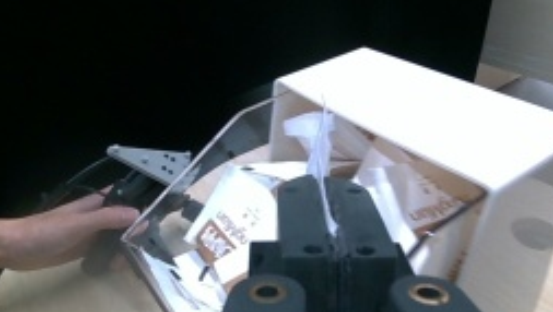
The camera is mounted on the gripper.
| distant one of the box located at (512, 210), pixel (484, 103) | pixel (484, 103) |
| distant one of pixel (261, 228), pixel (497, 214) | pixel (261, 228) |
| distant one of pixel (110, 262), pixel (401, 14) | pixel (401, 14) |
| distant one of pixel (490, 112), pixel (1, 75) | pixel (1, 75) |
